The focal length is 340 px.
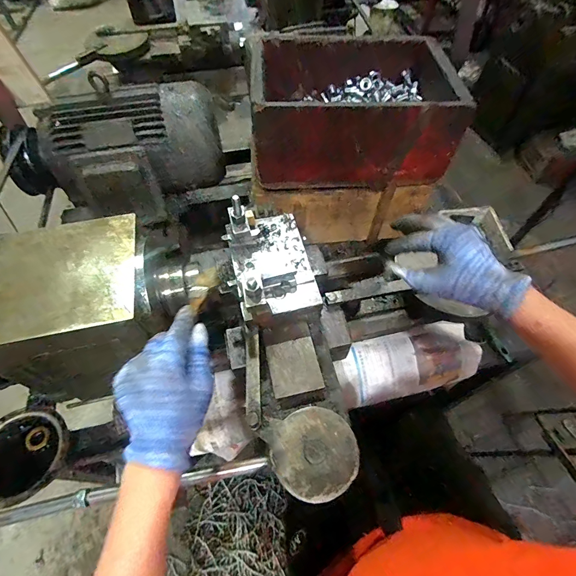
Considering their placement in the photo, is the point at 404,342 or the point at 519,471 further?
the point at 519,471

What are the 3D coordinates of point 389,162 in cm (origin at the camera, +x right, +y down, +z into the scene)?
(17.9, -22.2, 59.6)

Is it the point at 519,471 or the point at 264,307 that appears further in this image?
the point at 519,471

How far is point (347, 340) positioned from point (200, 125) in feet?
1.493

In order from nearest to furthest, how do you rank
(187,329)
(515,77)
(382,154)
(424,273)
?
(187,329), (424,273), (382,154), (515,77)

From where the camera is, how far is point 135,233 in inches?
16.38

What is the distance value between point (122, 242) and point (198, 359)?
0.627 feet

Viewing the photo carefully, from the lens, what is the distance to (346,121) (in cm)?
52.8

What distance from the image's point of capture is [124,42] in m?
1.073

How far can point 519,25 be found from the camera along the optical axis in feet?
5.635

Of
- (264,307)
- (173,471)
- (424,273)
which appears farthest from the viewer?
(264,307)

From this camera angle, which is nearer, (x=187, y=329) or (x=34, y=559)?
(x=187, y=329)

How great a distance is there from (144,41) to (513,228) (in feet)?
6.096

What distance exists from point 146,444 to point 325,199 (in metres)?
0.529

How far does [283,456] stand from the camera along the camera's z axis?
0.394 metres

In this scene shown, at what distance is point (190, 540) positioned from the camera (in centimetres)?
104.2

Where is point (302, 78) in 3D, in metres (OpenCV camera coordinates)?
(0.030, -0.428, 0.688)

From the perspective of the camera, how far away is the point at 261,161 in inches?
23.22

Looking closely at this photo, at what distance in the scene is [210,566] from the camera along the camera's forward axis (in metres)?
1.009

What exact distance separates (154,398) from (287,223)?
35.2 cm

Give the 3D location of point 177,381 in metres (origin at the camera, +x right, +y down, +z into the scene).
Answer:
(-0.091, 0.077, 0.279)

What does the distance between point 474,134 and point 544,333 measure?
2.183 metres

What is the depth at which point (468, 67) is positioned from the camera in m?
2.215
